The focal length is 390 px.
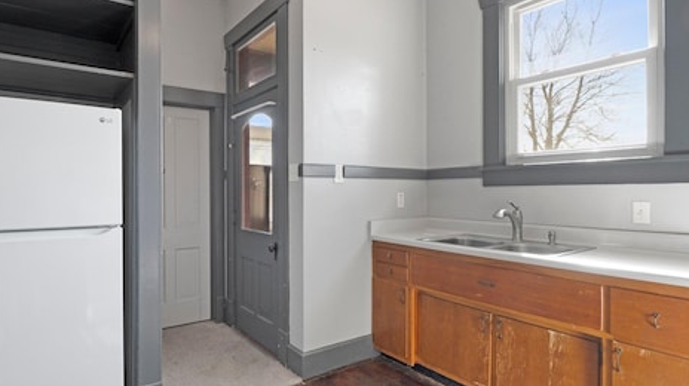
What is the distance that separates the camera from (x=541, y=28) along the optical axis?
2769 mm

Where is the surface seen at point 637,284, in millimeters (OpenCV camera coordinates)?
(1165, 371, 1722)

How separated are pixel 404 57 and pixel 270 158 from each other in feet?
4.31

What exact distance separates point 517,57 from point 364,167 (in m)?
1.26

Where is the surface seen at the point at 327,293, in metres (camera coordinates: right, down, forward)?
(-0.13, 0.69, 2.70)

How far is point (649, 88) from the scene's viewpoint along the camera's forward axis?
2.29 m

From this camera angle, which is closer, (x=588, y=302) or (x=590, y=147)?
(x=588, y=302)

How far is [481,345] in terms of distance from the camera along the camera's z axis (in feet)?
7.46

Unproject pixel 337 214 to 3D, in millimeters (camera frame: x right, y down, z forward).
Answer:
(-62, 152, 2753)

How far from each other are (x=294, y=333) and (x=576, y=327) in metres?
1.62

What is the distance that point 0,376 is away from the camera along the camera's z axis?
138 centimetres

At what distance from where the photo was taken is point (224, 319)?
11.7ft

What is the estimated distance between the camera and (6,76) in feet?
6.12

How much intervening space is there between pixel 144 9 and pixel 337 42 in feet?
4.20

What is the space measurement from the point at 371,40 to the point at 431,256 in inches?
63.7

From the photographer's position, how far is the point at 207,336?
126 inches

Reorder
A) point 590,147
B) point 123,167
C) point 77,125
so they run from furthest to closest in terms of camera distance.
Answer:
point 590,147 > point 123,167 > point 77,125

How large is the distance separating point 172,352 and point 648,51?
140 inches

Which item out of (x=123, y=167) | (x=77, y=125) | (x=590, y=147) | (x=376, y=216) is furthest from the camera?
(x=376, y=216)

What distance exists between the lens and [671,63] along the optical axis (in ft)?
7.12

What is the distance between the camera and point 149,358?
1.91 metres

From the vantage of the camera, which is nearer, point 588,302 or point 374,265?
point 588,302

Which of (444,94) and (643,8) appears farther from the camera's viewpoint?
(444,94)
